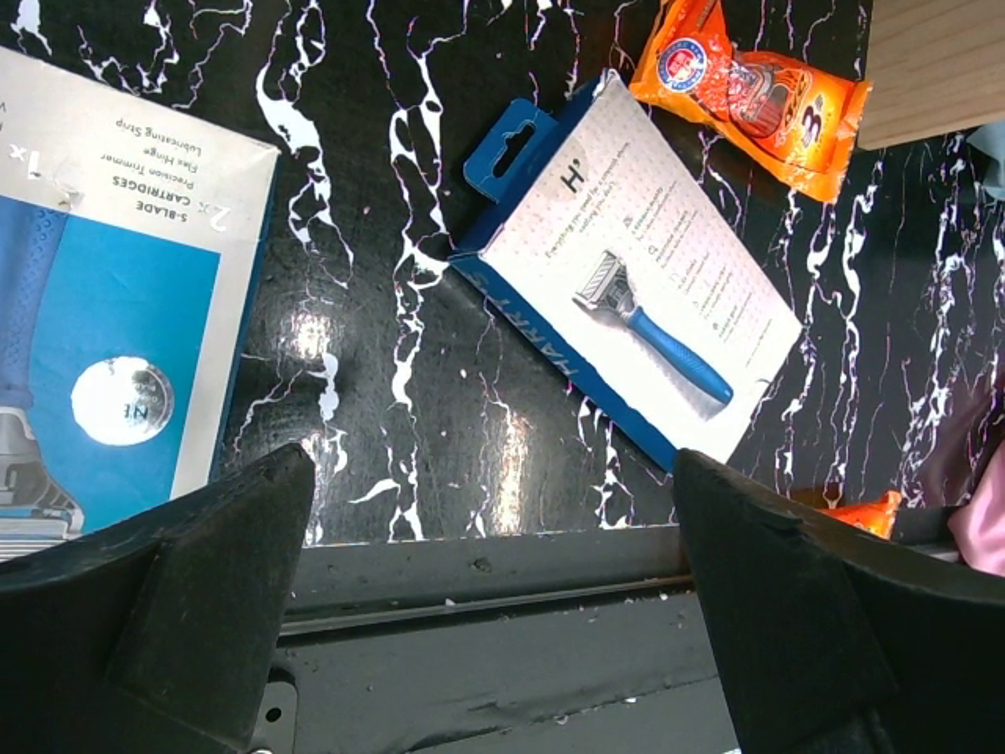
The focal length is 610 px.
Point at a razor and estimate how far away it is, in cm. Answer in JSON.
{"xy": [608, 294], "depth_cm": 28.6}
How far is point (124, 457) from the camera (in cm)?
19.9
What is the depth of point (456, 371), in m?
0.292
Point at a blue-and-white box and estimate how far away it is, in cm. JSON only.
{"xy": [599, 187], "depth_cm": 27.8}
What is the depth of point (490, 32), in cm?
28.3
